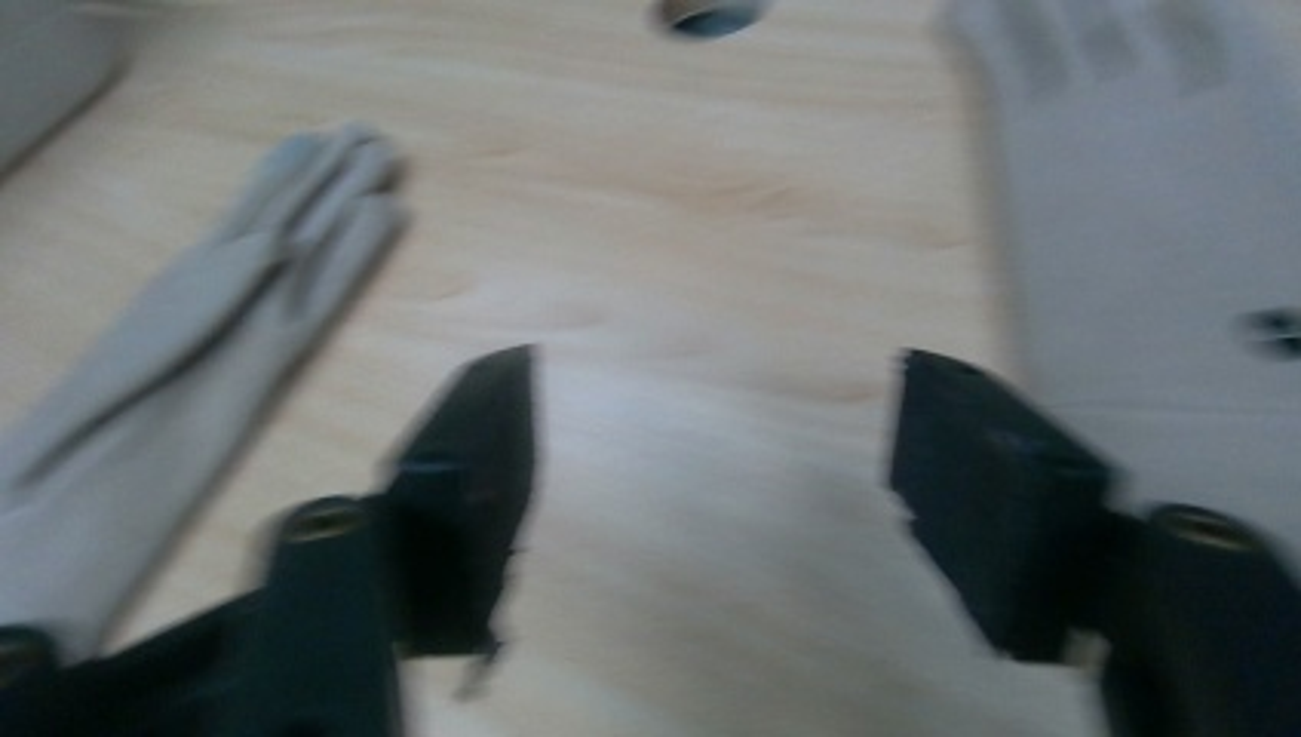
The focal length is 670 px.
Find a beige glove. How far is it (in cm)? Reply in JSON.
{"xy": [115, 456], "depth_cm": 19.4}
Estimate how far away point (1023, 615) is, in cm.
7.5
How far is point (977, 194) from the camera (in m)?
0.209
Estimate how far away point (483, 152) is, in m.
0.261
